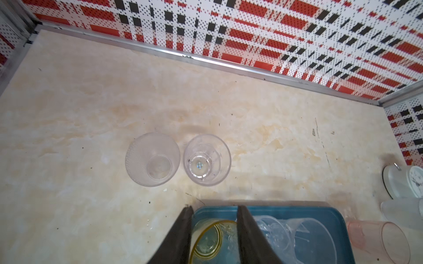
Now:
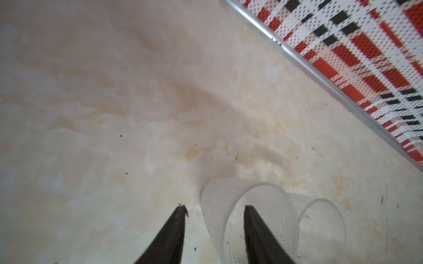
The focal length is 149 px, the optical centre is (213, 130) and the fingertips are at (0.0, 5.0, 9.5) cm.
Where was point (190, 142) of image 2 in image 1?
[130, 138]
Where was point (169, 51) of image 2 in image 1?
[103, 91]
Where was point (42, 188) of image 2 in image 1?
[41, 188]
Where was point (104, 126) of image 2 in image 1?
[71, 145]
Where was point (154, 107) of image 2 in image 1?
[101, 125]
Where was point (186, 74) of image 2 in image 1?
[118, 99]
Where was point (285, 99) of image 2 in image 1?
[198, 89]
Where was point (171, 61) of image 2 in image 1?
[106, 96]
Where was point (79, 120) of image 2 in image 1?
[55, 146]
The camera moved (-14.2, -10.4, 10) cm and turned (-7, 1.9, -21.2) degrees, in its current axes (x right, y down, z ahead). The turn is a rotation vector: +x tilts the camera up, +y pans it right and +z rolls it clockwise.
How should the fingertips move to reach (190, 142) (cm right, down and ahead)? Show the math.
Match in image 1: (130, 138)
Lens distortion: small
Corrected for the turn = (130, 138) rotated by (7, -1.9, 21.2) degrees = (129, 88)
Shift in x = 129 - 190 = -61 px
Pixels from centre = 129 - 213 = -84 px
Depth = (focal length * move right - pixels from centre * move ahead) / shift = (149 * (-14.2) - (-84) * 10) / (-61) = (-2115.8 - (-840)) / (-61) = -1275.8 / (-61) = 20.9 cm
Right of the camera ≈ -3.3 cm
Down from the camera ≈ 1.5 cm
Offset = (right, down, depth) - fingertips = (-3.3, 1.5, 20.9) - (0.0, 5.0, 9.5) = (-3.3, -3.5, 11.4) cm
Would the fingertips close on that exact spot? no
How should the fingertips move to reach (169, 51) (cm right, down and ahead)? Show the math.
Match in image 1: (103, 91)
Lens distortion: small
Corrected for the turn = (103, 91) rotated by (7, -1.9, 21.2) degrees = (116, 28)
Shift in x = 116 - 169 = -53 px
Pixels from centre = 116 - 213 = -97 px
Depth = (focal length * move right - pixels from centre * move ahead) / shift = (149 * (-14.2) - (-97) * 10) / (-53) = (-2115.8 - (-970)) / (-53) = -1145.8 / (-53) = 21.6 cm
Right of the camera ≈ -6.5 cm
Down from the camera ≈ -10.8 cm
Offset = (right, down, depth) - fingertips = (-6.5, -10.8, 21.6) - (0.0, 5.0, 9.5) = (-6.5, -15.8, 12.1) cm
Would the fingertips close on that exact spot? no
